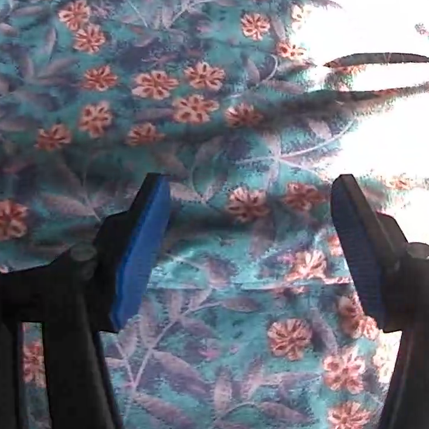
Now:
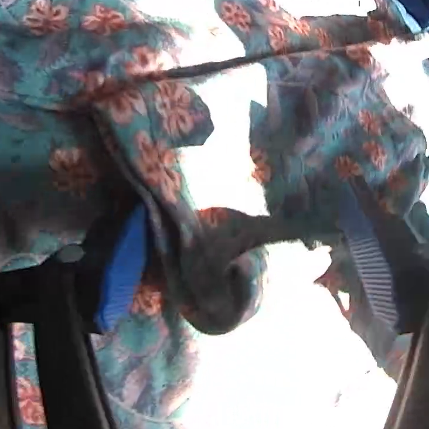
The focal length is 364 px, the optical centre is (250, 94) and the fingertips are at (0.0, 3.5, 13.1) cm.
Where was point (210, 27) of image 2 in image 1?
[398, 175]
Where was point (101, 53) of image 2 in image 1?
[307, 234]
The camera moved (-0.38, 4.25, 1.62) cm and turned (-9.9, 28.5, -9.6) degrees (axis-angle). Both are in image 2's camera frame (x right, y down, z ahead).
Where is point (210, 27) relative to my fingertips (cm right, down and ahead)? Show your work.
Same point in image 1: (398, 175)
Lens distortion: too large to triangulate
Depth ≈ 15.2 cm
Right of the camera = (x - centre x) * depth / focal length = (210 - 250) * 15.2 / 364 = -1.7 cm
Down from the camera = (y - centre y) * depth / focal length = (27 - 94) * 15.2 / 364 = -2.8 cm
Offset = (right, down, depth) - fingertips = (-1.7, -2.8, 15.2) - (0.0, 3.5, 13.1) = (-1.7, -6.3, 2.1) cm
Between the fingers? no
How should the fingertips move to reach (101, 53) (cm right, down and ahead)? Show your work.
Same point in image 1: (307, 234)
Lens distortion: too large to triangulate
Depth ≈ 11.2 cm
Right of the camera ≈ -4.9 cm
Down from the camera ≈ -1.4 cm
Offset = (right, down, depth) - fingertips = (-4.9, -1.4, 11.2) - (0.0, 3.5, 13.1) = (-4.9, -4.9, -1.9) cm
Between the fingers? no
